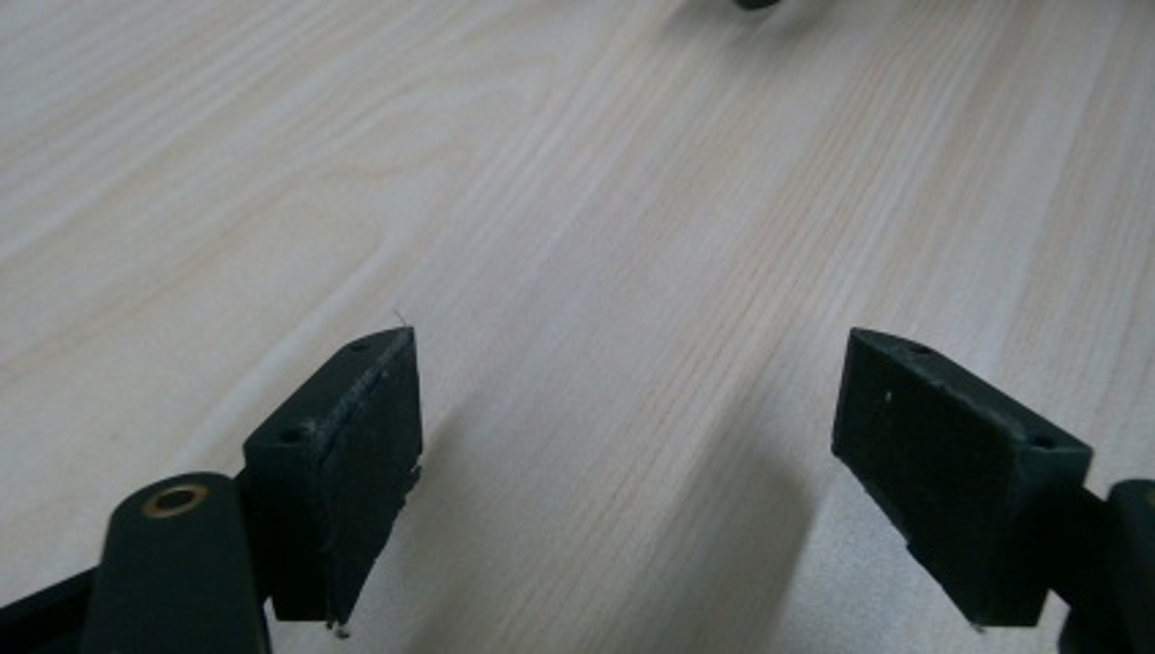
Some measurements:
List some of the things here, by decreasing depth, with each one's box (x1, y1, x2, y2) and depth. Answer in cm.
black object: [834, 330, 1155, 651], 8.0 cm
black object: [0, 327, 422, 651], 6.3 cm

